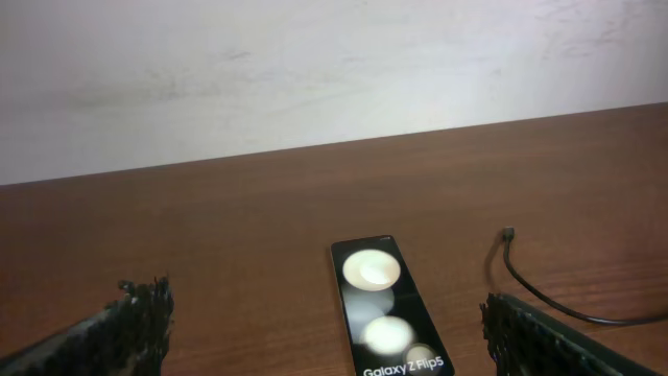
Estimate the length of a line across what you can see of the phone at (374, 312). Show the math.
Actual span ≈ 7.1 cm
Opposite edges: (344, 319), (423, 303)
Span in pixels = √((423 − 344)² + (319 − 303)²) = 81 px
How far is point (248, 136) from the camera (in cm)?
60.5
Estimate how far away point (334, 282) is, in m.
0.333
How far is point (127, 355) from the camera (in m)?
0.078
